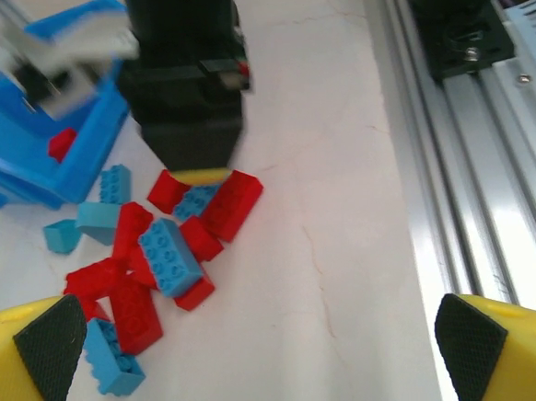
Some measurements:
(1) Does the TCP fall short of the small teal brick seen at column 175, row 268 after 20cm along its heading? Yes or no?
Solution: no
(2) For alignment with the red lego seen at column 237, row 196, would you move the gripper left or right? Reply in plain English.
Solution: I'd say left.
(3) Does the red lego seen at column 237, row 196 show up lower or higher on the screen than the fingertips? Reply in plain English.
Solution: In the picture, the red lego seen at column 237, row 196 appears higher than the fingertips.
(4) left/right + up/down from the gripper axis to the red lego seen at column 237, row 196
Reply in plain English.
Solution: To line the gripper up with the red lego seen at column 237, row 196 in its own frame, it should move 1.8cm to the left and 8.8cm down.
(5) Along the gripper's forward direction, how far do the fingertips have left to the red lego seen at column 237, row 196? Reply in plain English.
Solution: Approximately 22.8cm.
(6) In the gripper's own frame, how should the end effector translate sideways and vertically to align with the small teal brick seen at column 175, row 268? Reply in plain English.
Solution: The gripper should go 6.6cm to the left and 12.1cm down.
